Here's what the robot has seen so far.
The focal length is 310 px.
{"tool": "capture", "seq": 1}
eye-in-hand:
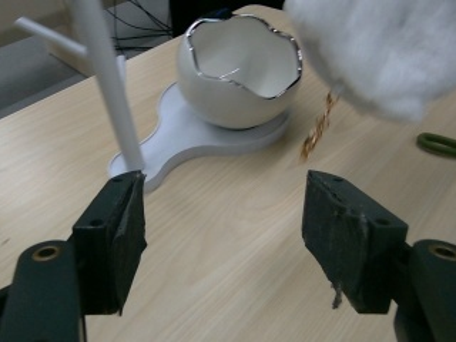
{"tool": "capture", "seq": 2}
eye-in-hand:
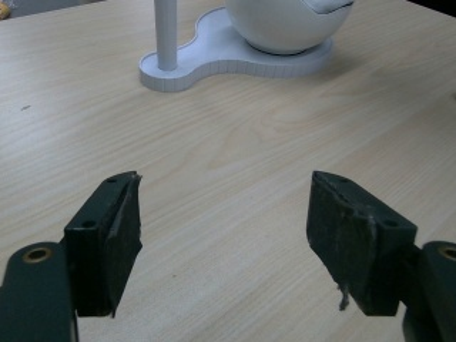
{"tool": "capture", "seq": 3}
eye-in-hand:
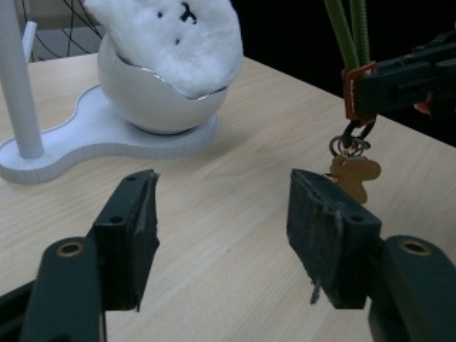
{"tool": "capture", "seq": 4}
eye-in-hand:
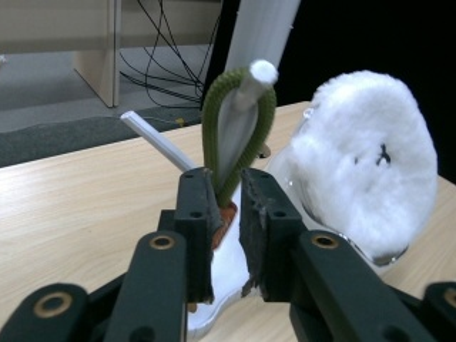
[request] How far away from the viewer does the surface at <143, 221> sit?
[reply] Roughly 308 mm from the viewpoint.
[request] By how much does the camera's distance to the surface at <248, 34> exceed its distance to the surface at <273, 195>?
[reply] The surface at <248, 34> is 24 mm farther back.
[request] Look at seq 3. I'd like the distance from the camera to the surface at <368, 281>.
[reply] About 77 mm from the camera.
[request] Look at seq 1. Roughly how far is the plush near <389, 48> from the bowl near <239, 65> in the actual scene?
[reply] It's about 193 mm.
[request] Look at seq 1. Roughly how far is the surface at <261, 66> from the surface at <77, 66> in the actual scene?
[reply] Approximately 1660 mm.
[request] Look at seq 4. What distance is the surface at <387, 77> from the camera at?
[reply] About 248 mm from the camera.
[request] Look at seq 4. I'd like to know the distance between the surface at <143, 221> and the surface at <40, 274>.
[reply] It comes to 102 mm.
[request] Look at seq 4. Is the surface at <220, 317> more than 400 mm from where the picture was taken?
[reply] Nope
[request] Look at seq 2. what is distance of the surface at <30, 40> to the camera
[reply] Somewhere near 344 mm.
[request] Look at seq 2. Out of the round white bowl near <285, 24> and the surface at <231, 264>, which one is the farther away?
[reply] I think the round white bowl near <285, 24>.
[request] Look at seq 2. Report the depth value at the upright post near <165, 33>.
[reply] It's about 280 mm away.
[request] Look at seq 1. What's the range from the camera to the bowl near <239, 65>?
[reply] That's 370 mm.
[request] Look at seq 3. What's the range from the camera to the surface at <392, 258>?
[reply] Depth: 66 mm.
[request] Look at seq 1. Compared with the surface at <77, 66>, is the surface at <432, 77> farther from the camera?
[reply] Nope
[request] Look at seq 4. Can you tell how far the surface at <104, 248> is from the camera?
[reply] That's 272 mm.
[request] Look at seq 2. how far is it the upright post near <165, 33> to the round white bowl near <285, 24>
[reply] ~114 mm
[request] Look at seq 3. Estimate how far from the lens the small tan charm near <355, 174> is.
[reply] 235 mm or so.
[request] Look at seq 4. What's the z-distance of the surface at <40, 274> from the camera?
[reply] 239 mm, roughly.
